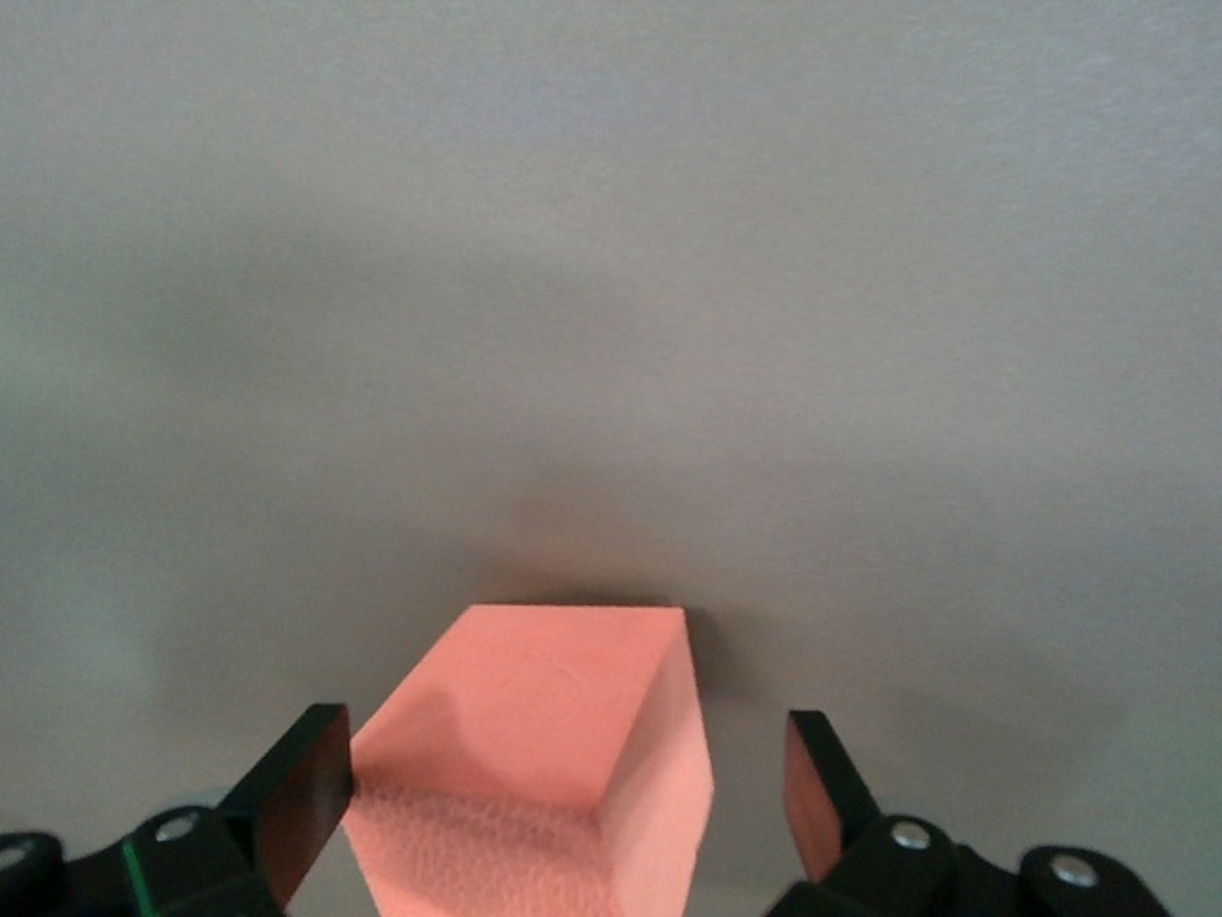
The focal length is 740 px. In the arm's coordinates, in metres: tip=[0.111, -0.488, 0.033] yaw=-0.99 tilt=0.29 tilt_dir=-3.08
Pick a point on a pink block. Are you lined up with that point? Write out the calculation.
Pink block: at (531, 768)
Where the gripper would land: (570, 746)
Offset right in the image ≈ -0.002 m
Offset up in the image ≈ 0.013 m, after correcting for the viewing angle (in raw pixels, the point is below the landing spot)
Image right, in the arm's axes = (cos(yaw), sin(yaw)) = (cos(-0.99), sin(-0.99)) = (0.549, -0.836)
Image up, in the arm's axes = (-sin(yaw), cos(yaw)) = (0.836, 0.549)
Move = offset right × image right + offset up × image up = -0.002 × (0.549, -0.836) + 0.013 × (0.836, 0.549) = (0.010, 0.009) m
Target = tip + move = (0.111, -0.488) + (0.010, 0.009) = (0.121, -0.479) m
Length of the move = √(0.010² + 0.009²) = 0.013 m
Lined up (within 0.02 m)? 0.013 < 0.02, so yes
